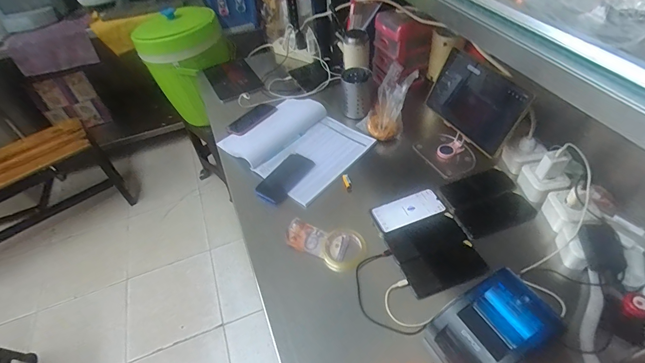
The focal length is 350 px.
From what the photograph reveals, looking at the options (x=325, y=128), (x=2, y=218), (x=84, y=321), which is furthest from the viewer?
(x=2, y=218)

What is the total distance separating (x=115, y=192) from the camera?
1.749 metres

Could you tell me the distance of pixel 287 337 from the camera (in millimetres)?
643

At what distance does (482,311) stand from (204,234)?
138.3 cm

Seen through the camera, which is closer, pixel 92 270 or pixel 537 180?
pixel 537 180

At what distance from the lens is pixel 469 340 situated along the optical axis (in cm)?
54.8

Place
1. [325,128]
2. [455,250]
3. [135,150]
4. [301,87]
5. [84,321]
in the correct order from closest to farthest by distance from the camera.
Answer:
[455,250], [325,128], [301,87], [84,321], [135,150]

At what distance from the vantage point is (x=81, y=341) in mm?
1392

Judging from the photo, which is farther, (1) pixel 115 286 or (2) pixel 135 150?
(2) pixel 135 150

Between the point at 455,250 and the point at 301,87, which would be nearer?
the point at 455,250

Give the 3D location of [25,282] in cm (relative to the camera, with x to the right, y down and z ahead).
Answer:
(-132.2, 44.9, 154.1)

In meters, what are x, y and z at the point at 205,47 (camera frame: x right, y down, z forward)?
(-0.436, -0.501, 1.295)

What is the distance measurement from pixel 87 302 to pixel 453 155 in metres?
1.574

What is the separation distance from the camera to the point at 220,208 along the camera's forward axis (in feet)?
5.665

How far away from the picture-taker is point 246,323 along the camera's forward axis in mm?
1395

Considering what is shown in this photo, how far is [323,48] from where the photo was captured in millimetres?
1316

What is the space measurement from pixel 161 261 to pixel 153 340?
339mm

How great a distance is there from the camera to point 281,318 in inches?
26.34

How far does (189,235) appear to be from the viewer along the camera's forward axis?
1.662 metres

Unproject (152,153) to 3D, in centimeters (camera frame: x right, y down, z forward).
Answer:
(-93.3, -15.1, 190.6)

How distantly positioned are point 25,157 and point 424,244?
59.04 inches

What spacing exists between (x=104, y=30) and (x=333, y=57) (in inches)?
39.30

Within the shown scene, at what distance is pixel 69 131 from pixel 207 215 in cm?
67.0
